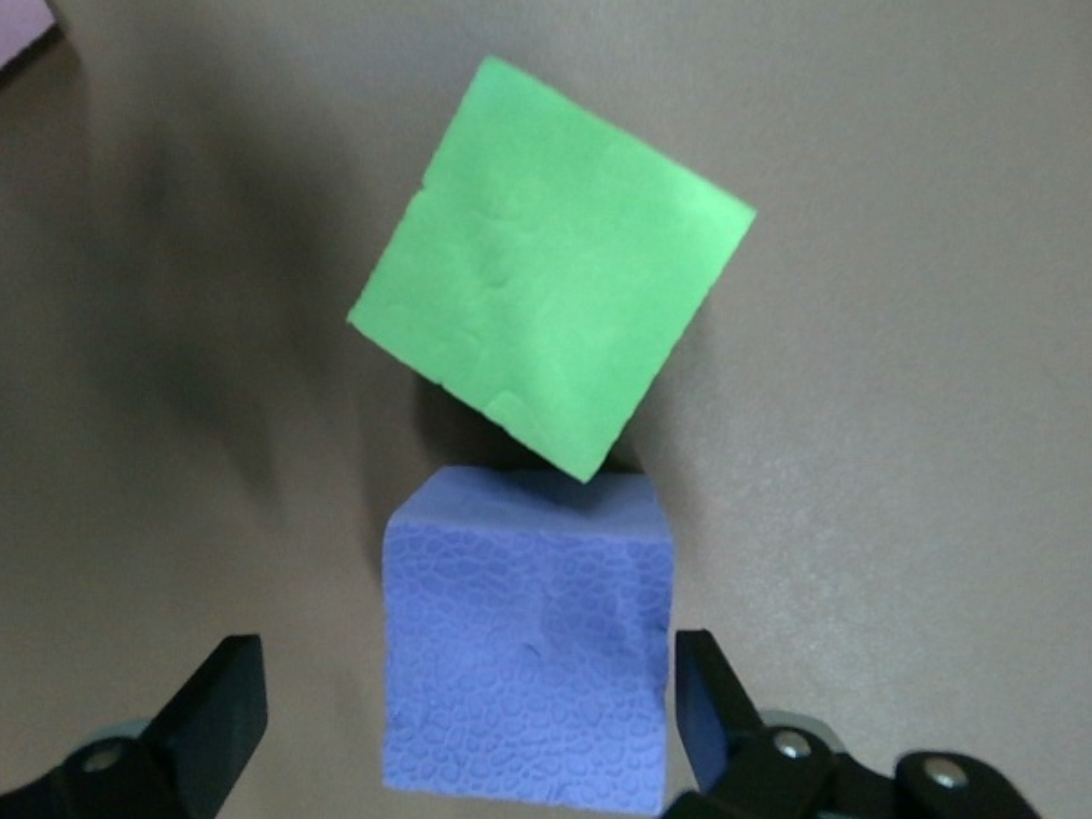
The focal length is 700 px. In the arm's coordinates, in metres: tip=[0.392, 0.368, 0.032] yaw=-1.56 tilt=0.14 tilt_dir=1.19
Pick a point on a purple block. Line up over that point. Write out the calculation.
Purple block: pixel (532, 631)
Going straight down, the gripper lands at: (471, 642)
Error right in the image: about 0.016 m
Error up in the image: about 0.014 m
Image right, in the arm's axes = (cos(yaw), sin(yaw)) = (cos(-1.56), sin(-1.56)) = (0.011, -1.000)
Image up, in the arm's axes = (-sin(yaw), cos(yaw)) = (1.000, 0.011)
Move = error right * image right + error up * image up = 0.016 * (0.011, -1.000) + 0.014 * (1.000, 0.011) = (0.014, -0.016) m
Goal = tip + move = (0.392, 0.368) + (0.014, -0.016) = (0.406, 0.352) m
Length of the move = sqrt(0.014^2 + (-0.016)^2) = 0.021 m
Lined up already (within 0.02 m)? 0.021 >= 0.02, so no
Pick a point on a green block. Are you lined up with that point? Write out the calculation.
Green block: pixel (550, 340)
Going straight down, the gripper lands at: (471, 642)
Error right in the image: about 0.021 m
Error up in the image: about 0.071 m
Image right, in the arm's axes = (cos(yaw), sin(yaw)) = (cos(-1.56), sin(-1.56)) = (0.011, -1.000)
Image up, in the arm's axes = (-sin(yaw), cos(yaw)) = (1.000, 0.011)
Move = error right * image right + error up * image up = 0.021 * (0.011, -1.000) + 0.071 * (1.000, 0.011) = (0.071, -0.020) m
Goal = tip + move = (0.392, 0.368) + (0.071, -0.020) = (0.463, 0.348) m
Length of the move = sqrt(0.071^2 + (-0.020)^2) = 0.074 m
Lined up (within 0.02 m)? 0.074 >= 0.02, so no
